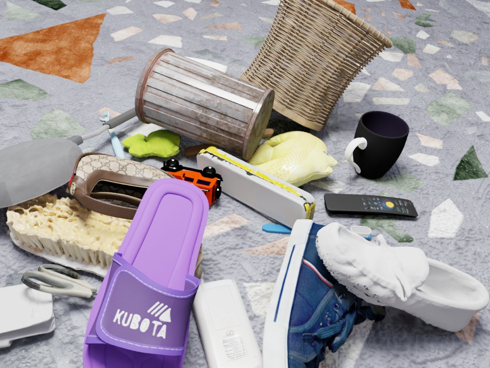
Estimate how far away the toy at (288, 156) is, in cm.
79.6
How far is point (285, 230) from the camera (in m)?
0.70
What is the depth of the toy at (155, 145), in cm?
80.7
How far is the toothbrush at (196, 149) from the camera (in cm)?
83.5
